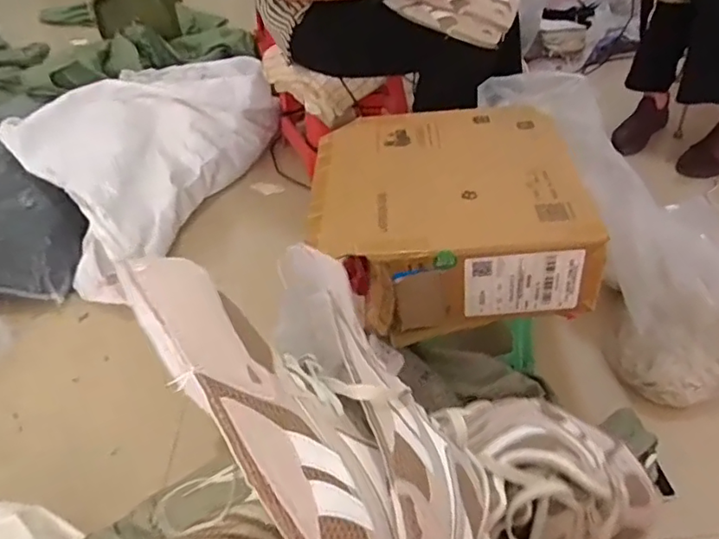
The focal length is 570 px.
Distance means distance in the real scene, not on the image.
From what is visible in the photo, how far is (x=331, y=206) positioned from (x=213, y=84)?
812mm

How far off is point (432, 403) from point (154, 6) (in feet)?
5.780

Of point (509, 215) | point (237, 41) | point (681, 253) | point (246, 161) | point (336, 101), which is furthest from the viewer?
point (237, 41)

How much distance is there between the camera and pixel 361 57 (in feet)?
4.116

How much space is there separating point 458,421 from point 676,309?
64.6cm

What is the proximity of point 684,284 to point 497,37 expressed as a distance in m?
0.640

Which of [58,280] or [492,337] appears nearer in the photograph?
[492,337]

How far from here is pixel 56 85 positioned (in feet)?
4.899

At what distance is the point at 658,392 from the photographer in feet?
2.862

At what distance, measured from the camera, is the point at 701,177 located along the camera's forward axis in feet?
4.396

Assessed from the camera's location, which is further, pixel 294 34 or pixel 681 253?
pixel 294 34

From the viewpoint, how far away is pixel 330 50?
1262 millimetres

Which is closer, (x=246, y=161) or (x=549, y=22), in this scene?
(x=246, y=161)

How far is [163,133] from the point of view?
140.7 centimetres

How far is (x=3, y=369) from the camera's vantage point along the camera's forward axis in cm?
108.3

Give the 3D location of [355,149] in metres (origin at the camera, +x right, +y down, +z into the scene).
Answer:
(-0.003, -0.190, 0.901)

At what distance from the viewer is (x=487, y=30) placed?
1127mm

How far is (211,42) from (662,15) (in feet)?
4.456

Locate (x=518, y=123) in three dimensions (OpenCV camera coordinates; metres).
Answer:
(0.265, -0.242, 0.911)

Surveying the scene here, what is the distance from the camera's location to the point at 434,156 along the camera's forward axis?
0.861 metres

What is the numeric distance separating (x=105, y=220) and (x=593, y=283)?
92.4 cm

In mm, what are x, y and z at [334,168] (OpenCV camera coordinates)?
(-34, -153, 870)

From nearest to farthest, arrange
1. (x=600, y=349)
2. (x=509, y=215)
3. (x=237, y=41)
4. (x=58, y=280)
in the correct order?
(x=509, y=215) < (x=600, y=349) < (x=58, y=280) < (x=237, y=41)
